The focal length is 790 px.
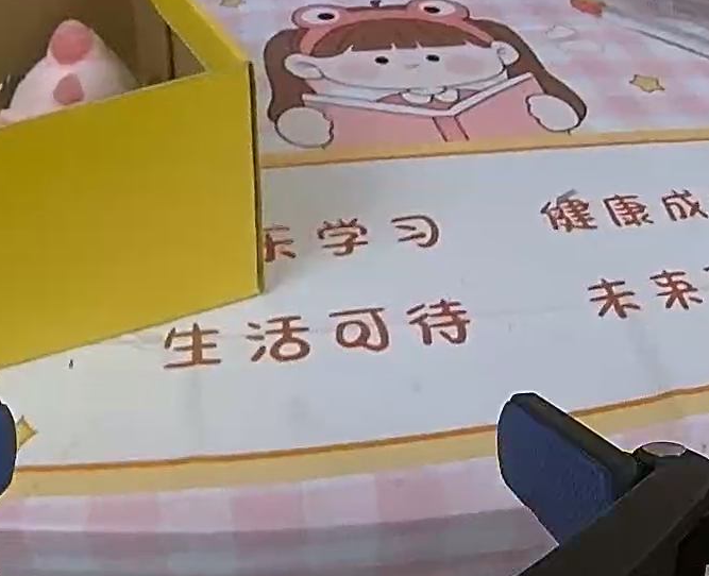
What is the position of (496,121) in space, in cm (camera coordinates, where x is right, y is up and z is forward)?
(9.2, 10.4, 49.4)

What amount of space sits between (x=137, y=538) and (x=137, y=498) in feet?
0.05

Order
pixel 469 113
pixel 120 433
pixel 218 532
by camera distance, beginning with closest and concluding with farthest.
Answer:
pixel 218 532
pixel 120 433
pixel 469 113

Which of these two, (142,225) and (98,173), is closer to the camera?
(98,173)

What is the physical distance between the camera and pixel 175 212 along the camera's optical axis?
0.32m

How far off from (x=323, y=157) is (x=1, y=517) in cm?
27.0

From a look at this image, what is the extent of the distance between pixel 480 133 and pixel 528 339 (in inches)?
6.74

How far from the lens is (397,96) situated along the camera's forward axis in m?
0.51

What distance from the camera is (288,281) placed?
0.38 m

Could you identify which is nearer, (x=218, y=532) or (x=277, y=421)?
(x=218, y=532)

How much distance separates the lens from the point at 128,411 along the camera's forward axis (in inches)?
12.52

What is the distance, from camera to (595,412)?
329mm

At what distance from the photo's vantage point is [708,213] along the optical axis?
434 millimetres

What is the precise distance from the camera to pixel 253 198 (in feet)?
1.09

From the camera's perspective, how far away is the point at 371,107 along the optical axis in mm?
502

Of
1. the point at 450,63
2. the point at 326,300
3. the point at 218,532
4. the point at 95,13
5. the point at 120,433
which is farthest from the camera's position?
the point at 450,63

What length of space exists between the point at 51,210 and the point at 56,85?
111mm

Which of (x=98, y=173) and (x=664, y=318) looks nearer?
(x=98, y=173)

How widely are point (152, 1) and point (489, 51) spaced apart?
0.910 feet

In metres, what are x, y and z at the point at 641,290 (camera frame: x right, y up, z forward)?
(0.146, -0.003, 0.385)

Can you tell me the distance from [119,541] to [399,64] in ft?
1.27

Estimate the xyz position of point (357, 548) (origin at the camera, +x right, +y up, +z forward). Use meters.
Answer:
(0.003, -0.099, 0.292)

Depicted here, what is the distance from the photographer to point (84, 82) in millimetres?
369
